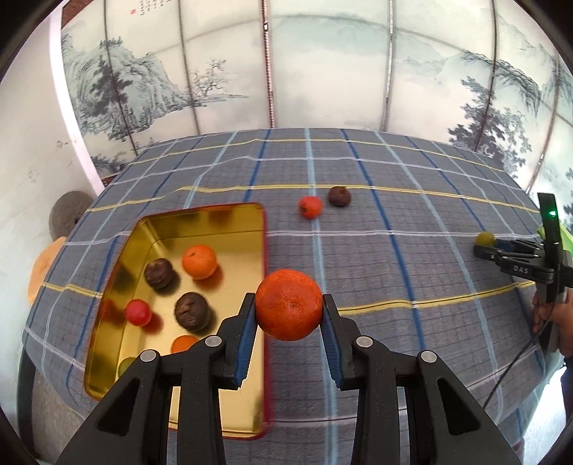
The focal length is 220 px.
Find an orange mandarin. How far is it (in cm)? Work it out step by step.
Position in the image: (288, 304)
Endpoints: (255, 305), (322, 305)
Size in pixels = 322 − 255 = 67 px
Physical size ≈ 3.2 cm
Distance = focal length × physical size / size in pixels = 220 × 3.2 / 67 = 10.5 cm
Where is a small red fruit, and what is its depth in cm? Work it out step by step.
Position in the image: (311, 206)
Endpoints: (298, 207), (323, 207)
Size in pixels = 323 − 298 = 25 px
Physical size ≈ 3.4 cm
Distance = focal length × physical size / size in pixels = 220 × 3.4 / 25 = 29.9 cm
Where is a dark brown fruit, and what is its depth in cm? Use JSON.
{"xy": [339, 196], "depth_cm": 31.0}
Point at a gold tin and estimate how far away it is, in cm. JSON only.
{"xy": [201, 223], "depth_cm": 27.2}
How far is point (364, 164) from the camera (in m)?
0.413
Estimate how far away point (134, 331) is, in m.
0.194
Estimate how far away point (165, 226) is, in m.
0.267
